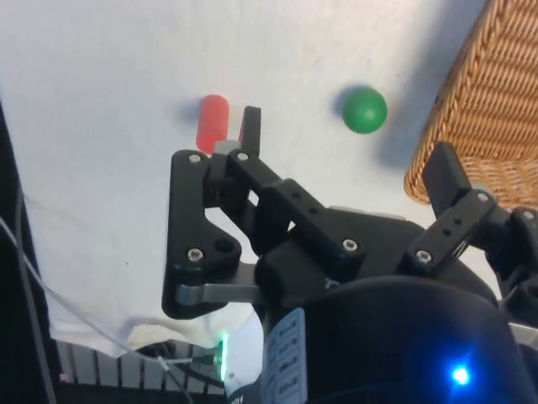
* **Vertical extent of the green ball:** 0.04 m
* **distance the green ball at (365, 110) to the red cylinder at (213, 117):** 0.14 m
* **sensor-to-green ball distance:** 0.48 m
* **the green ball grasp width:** 0.04 m
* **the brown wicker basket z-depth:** 0.50 m
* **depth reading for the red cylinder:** 0.48 m
